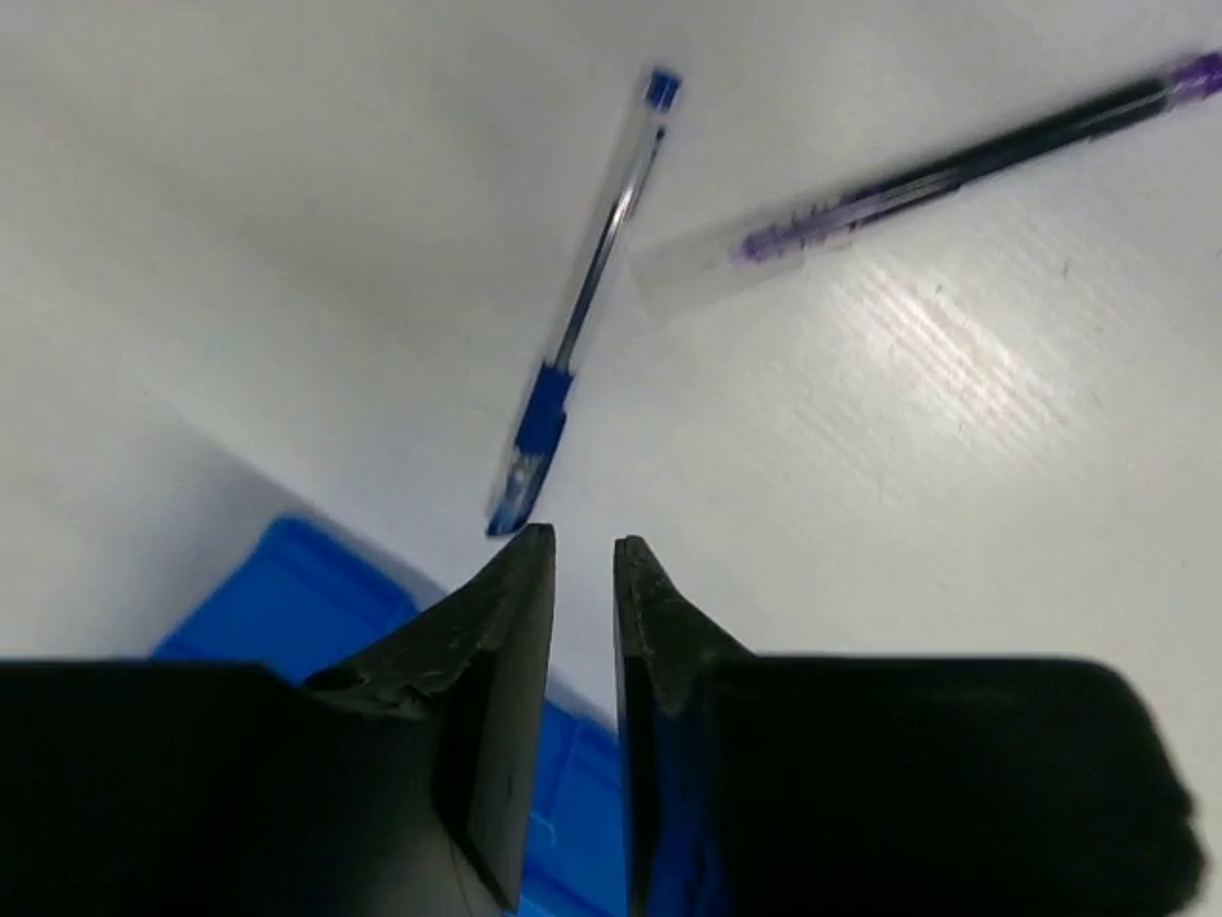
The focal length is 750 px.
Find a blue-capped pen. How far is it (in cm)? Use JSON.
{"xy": [541, 428], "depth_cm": 23.4}
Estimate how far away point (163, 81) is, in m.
0.206
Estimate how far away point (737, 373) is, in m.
0.221
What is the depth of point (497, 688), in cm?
9.4
